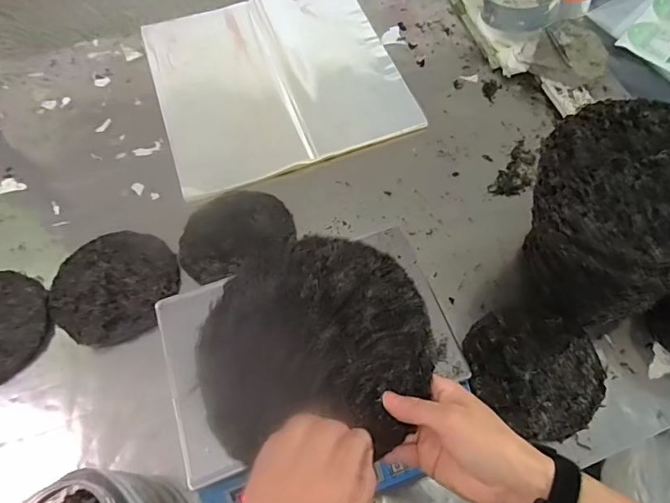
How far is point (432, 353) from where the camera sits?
1.224 ft

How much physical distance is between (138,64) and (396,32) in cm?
60.3

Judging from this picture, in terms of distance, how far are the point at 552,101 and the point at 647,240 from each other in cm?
67.7

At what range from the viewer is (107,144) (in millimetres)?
1010

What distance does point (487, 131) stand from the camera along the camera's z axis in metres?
0.973

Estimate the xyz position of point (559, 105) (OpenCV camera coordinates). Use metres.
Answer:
(0.495, -0.320, 0.988)

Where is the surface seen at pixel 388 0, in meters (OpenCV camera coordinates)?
(0.140, -0.643, 1.191)

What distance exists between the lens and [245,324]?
0.422m

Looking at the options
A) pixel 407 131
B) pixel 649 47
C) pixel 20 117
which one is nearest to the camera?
pixel 407 131

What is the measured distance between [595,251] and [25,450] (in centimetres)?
83.3

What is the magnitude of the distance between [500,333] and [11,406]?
75.4cm

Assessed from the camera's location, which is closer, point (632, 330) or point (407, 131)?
point (632, 330)

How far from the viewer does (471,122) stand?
0.983m

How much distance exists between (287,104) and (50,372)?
0.657 m

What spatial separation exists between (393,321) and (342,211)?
537 mm

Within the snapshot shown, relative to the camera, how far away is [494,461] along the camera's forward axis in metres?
0.321

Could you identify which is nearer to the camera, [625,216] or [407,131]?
[625,216]

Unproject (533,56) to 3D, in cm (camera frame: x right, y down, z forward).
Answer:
(44.9, -44.0, 101.9)

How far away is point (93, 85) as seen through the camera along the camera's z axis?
1100 mm

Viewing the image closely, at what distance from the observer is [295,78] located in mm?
1086

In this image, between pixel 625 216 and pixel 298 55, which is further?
pixel 298 55

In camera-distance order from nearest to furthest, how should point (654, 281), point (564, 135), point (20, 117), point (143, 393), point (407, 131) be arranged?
1. point (654, 281)
2. point (564, 135)
3. point (143, 393)
4. point (407, 131)
5. point (20, 117)

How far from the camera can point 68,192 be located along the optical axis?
95.6 cm
